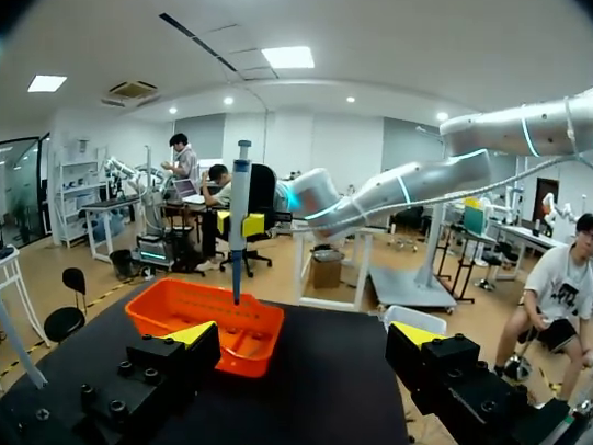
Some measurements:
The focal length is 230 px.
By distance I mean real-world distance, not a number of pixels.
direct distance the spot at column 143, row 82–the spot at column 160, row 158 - 3.02 m
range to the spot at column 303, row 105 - 4.50 m
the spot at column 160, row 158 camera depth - 5.33 m
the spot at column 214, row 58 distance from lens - 2.37 m
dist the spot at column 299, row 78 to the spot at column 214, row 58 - 1.37 m
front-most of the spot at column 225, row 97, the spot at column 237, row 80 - the spot at column 237, row 80
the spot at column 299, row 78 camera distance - 3.14 m
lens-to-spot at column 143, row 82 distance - 2.61 m
